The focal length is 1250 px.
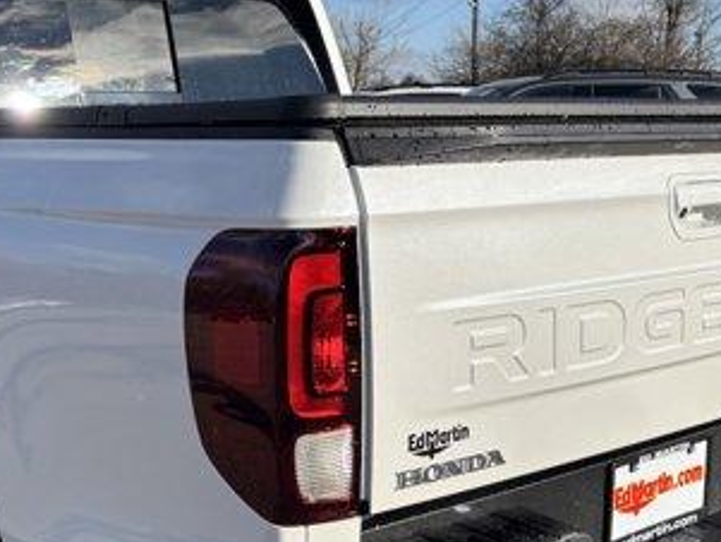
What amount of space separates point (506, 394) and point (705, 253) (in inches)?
26.0

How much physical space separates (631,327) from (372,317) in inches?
27.8

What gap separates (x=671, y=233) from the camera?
257cm

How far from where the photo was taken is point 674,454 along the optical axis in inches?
108

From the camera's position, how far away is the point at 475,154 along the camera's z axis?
221cm

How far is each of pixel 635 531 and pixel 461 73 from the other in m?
55.7

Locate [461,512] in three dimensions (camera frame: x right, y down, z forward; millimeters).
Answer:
(179, 433, 2264)

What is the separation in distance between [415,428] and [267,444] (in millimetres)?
279

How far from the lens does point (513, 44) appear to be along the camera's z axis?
54.2 m

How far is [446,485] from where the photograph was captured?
86.1 inches

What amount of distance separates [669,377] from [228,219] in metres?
1.10

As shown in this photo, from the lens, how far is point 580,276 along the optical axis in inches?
93.3

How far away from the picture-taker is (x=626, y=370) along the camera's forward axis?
2514mm

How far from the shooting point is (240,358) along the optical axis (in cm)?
197

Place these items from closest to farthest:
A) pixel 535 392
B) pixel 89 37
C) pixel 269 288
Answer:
pixel 269 288
pixel 535 392
pixel 89 37

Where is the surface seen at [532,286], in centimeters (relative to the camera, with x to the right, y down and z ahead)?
(31, 3, 228)

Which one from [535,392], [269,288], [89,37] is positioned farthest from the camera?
[89,37]

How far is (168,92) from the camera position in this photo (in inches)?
165

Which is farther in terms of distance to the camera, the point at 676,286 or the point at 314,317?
the point at 676,286

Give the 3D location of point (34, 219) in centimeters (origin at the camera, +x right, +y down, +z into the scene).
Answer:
(-61, -10, 231)

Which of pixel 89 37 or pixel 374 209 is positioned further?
pixel 89 37

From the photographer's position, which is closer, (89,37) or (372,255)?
(372,255)

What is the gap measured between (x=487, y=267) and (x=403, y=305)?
0.70ft
